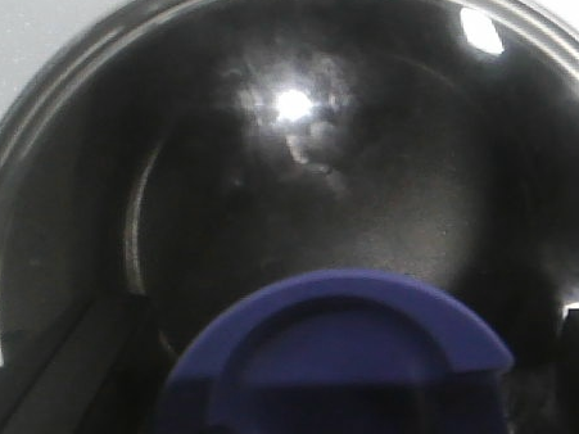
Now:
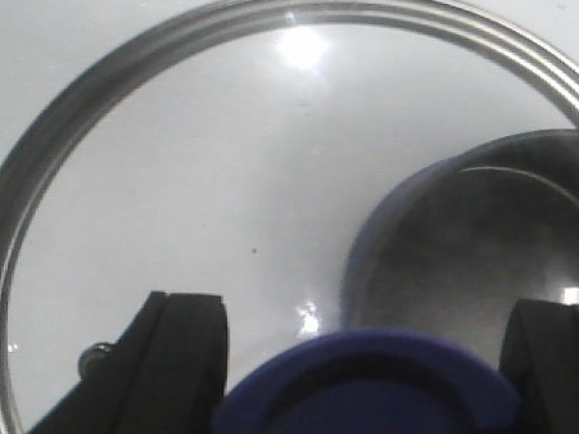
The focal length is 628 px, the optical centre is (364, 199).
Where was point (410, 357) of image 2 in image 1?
on the gripper
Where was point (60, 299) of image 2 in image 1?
out of view
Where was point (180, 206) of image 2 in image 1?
out of view
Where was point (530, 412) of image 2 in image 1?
on the gripper
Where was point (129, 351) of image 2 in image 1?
on the gripper
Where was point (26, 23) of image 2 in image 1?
out of view
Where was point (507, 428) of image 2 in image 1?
on the gripper
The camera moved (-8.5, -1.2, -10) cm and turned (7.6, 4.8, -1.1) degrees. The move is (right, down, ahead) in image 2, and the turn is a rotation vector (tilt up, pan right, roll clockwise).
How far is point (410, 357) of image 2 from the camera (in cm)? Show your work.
Match in image 1: it moves with the camera, so can't triangulate
Depth by eye ~ 10.1 cm
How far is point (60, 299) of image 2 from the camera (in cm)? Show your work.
Match in image 1: out of view, so can't triangulate
Depth by eye ~ 29.5 cm
